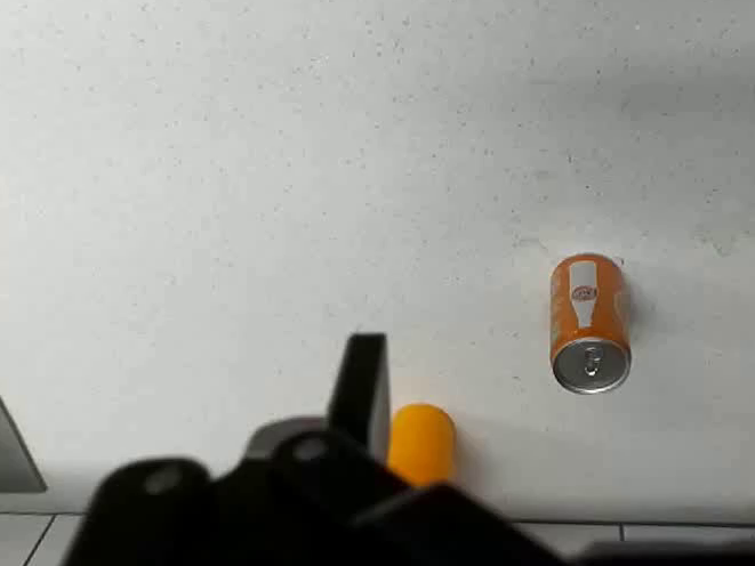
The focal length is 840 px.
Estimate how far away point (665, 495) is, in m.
0.780
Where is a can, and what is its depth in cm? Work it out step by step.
Location: (587, 283)
Opposite edges: (551, 323), (625, 323)
Size in the image = 625 - 551 = 74 px
Real size ≈ 5.1 cm
Depth = focal length · real size / size in the image = 840 · 5.1 / 74 = 57.9 cm
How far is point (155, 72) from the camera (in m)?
0.593
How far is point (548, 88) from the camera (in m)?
0.565
